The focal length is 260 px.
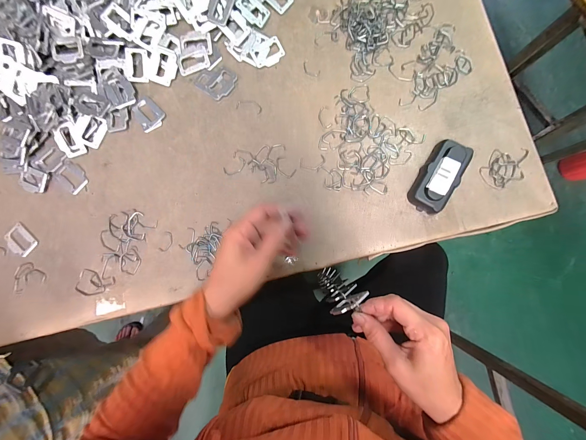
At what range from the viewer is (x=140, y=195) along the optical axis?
0.402 m

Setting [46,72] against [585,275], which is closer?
[46,72]

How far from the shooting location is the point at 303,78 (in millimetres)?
406

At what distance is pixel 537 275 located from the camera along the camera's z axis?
3.719 ft

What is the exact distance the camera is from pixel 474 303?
1128 mm

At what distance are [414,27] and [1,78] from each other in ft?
2.171

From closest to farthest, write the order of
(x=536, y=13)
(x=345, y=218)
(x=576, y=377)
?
(x=345, y=218), (x=576, y=377), (x=536, y=13)

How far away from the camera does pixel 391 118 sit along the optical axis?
38.9cm

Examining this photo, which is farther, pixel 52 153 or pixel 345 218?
pixel 52 153

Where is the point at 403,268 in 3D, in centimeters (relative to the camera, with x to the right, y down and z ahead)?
(25.8, 11.4, 59.7)

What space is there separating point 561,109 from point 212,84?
1.633 metres

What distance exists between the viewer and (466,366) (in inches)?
38.29

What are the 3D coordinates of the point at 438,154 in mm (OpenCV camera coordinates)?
(206, -93, 361)

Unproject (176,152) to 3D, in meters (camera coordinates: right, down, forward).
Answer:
(-0.185, -0.108, 0.406)

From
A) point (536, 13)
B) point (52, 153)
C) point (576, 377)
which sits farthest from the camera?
point (536, 13)

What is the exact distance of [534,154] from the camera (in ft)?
1.205

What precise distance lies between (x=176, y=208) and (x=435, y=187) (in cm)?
37.6

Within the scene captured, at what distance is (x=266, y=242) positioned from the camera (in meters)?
0.253

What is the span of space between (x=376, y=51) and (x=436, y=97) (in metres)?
0.117

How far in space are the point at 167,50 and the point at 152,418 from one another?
0.508m

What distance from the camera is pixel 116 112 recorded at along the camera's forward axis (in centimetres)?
41.3

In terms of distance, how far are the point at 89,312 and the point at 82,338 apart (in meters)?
0.553
